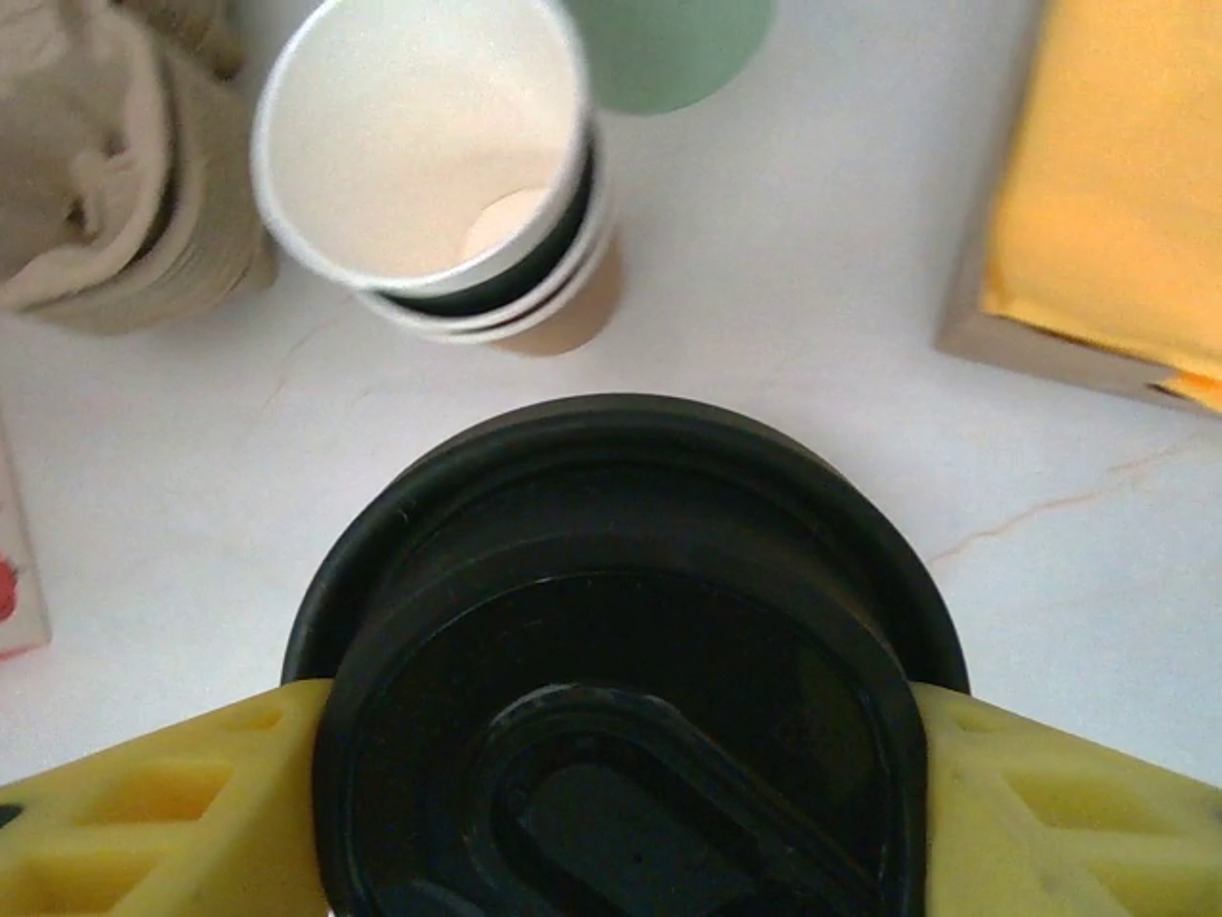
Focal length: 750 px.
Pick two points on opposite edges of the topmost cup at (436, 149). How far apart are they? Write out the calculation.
Physical size ≈ 8.9 cm
Edges: (252, 149), (587, 149)
Size in the image = 587 - 252 = 335 px
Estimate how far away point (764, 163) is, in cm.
30.5
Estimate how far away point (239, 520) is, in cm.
34.0
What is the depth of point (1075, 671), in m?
0.271
